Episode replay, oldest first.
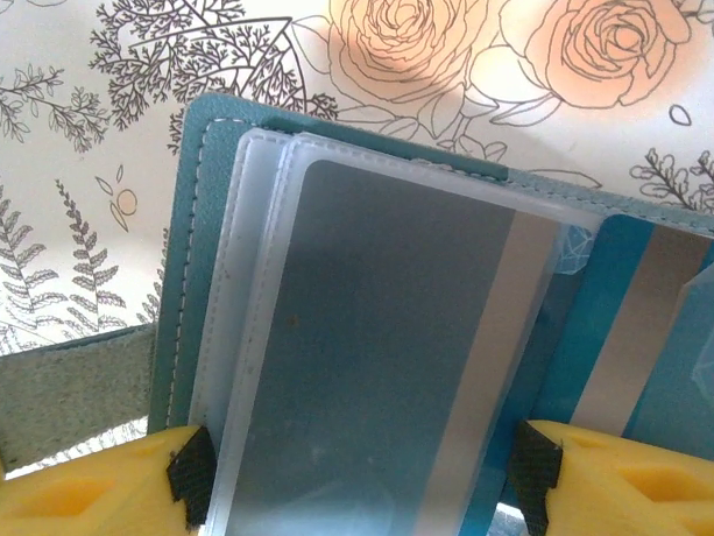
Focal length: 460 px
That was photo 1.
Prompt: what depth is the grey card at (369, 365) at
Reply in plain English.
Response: The depth is 8.2 cm.

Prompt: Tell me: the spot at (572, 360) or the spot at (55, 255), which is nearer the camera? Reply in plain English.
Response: The spot at (572, 360) is the nearer one.

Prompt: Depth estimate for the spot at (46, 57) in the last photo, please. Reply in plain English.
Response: I'd estimate 13.7 cm.

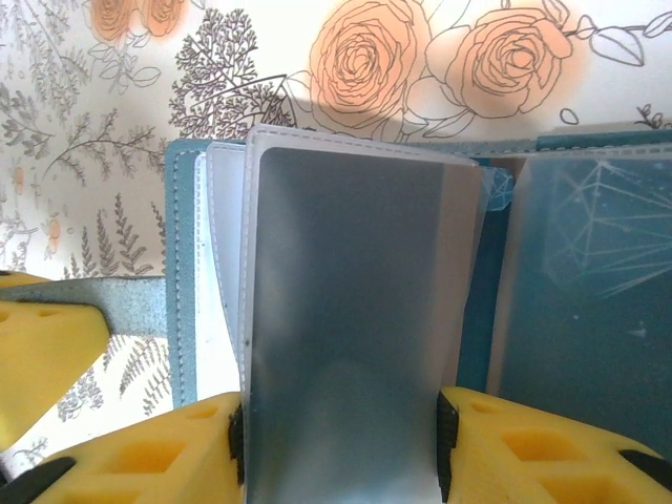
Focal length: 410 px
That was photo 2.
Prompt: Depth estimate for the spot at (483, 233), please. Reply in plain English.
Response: 9.4 cm or so.

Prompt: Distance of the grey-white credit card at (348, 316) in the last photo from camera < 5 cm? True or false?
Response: false

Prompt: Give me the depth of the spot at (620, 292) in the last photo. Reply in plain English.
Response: About 7.9 cm.

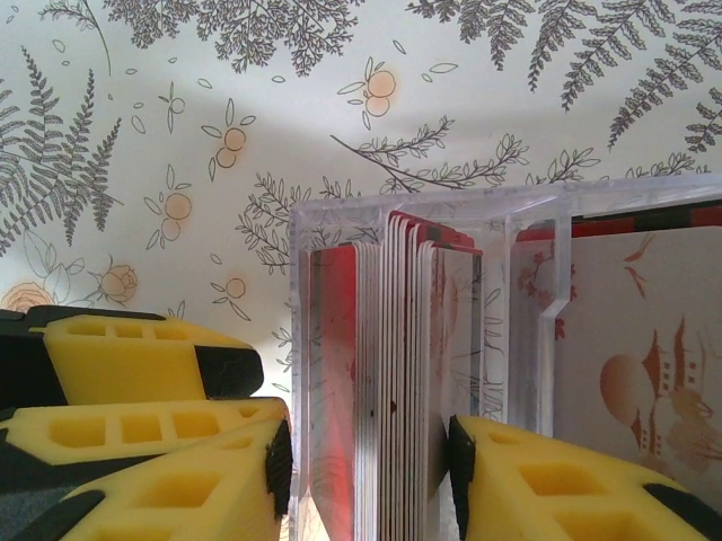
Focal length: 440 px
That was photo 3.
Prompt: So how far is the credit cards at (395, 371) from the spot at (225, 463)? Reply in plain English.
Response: 3.3 cm or so.

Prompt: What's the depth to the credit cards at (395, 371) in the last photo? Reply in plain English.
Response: Close to 8.2 cm.

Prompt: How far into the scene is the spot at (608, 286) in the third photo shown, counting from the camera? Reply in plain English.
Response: About 8.2 cm.

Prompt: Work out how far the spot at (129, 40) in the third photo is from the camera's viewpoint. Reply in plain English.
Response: I'd estimate 18.8 cm.

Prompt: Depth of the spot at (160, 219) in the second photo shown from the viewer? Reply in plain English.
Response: About 17.9 cm.

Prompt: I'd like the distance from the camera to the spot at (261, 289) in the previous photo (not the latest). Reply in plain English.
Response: It's about 7.7 cm away.

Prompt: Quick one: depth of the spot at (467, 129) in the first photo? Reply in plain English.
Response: Its depth is about 9.8 cm.

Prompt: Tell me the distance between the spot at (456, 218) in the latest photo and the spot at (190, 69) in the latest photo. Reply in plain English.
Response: Approximately 12.5 cm.

